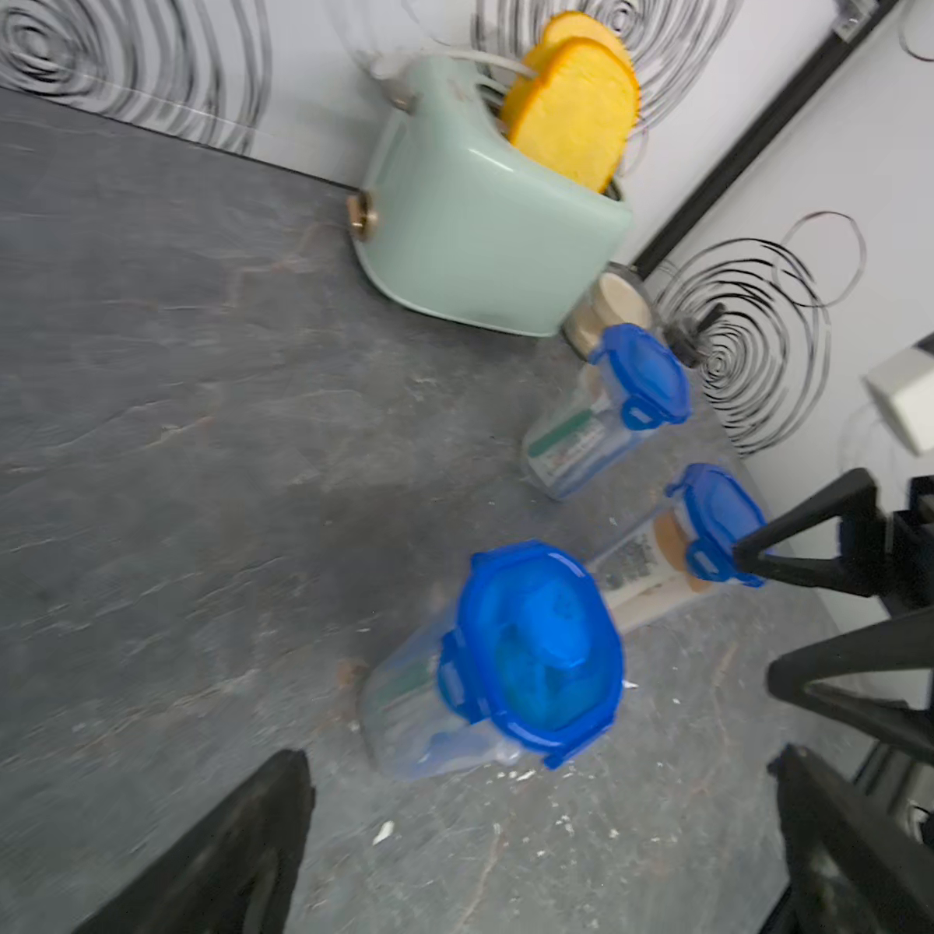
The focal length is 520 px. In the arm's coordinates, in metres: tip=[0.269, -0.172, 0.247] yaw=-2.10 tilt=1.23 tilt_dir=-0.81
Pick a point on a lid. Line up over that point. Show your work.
Lid: at (650, 374)
Spot straight below the gripper: (232, 855)
Gap right in the image ≈ 0.170 m
Gap up in the image ≈ 0.285 m
Image right, in the arm's axes = (cos(yaw), sin(yaw)) = (cos(-2.10), sin(-2.10)) = (-0.505, -0.863)
Image up, in the arm's axes = (-sin(yaw), cos(yaw)) = (0.863, -0.505)
Move = gap right × image right + gap up × image up = 0.170 × (-0.505, -0.863) + 0.285 × (0.863, -0.505) = (0.160, -0.291) m
Goal = tip + move = (0.269, -0.172) + (0.160, -0.291) = (0.429, -0.463) m
Distance to move = √(0.160² + (-0.291)²) = 0.332 m
Lined up to begin with (within 0.02 m)? 0.332 ≥ 0.02, so no
